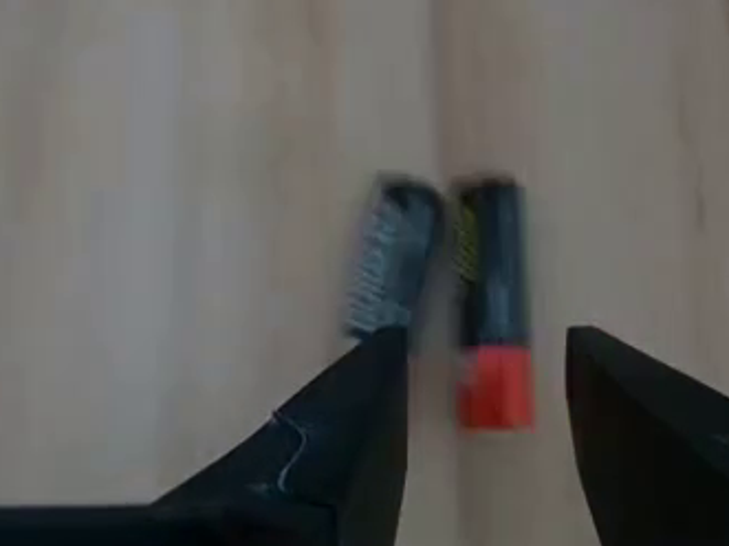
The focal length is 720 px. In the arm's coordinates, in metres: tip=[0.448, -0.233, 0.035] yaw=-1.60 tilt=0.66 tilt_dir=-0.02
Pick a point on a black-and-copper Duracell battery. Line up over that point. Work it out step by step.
Black-and-copper Duracell battery: pixel (492, 388)
Spot straight below the gripper: (472, 374)
Gap right in the image ≈ 0.003 m
Gap up in the image ≈ -0.003 m
Image right, in the arm's axes = (cos(yaw), sin(yaw)) = (cos(-1.60), sin(-1.60)) = (-0.029, -1.000)
Image up, in the arm's axes = (-sin(yaw), cos(yaw)) = (1.000, -0.029)
Move = gap right · image right + gap up · image up = 0.003 · (-0.029, -1.000) + (-0.003) · (1.000, -0.029) = (-0.003, -0.003) m
Goal = tip + move = (0.448, -0.233) + (-0.003, -0.003) = (0.445, -0.236) m
Length of the move = √((-0.003)² + (-0.003)²) = 0.004 m
Lined up already (within 0.02 m)? 0.004 < 0.02, so yes
